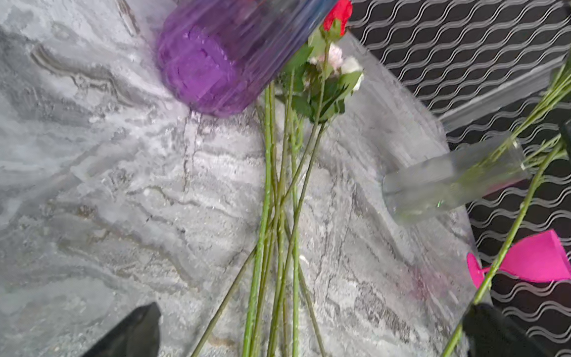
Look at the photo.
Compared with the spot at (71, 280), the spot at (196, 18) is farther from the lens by 4.1 cm.
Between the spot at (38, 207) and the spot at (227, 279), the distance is 14.2 cm.
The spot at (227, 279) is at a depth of 29.8 cm.
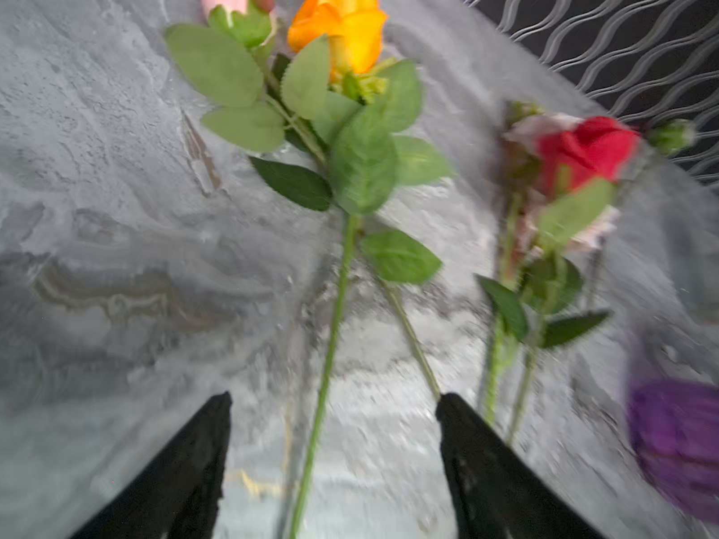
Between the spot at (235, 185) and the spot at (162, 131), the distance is 4.6 cm.
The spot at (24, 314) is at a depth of 11.7 cm.
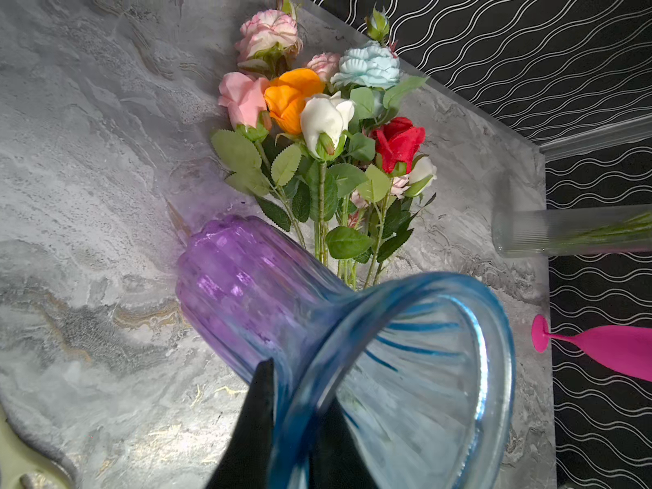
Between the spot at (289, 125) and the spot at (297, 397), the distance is 24.5 cm.
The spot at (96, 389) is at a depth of 21.5 cm.
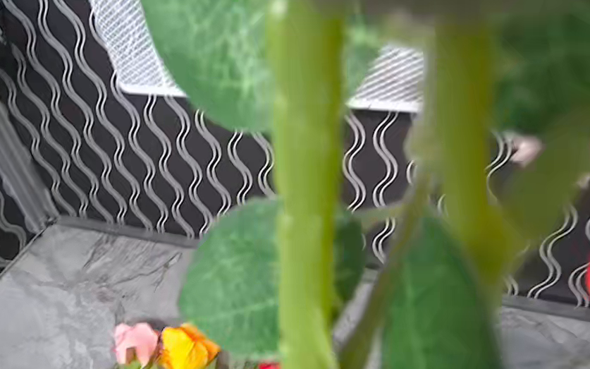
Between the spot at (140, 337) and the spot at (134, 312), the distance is 9.6 cm.
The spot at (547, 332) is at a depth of 55.4 cm.
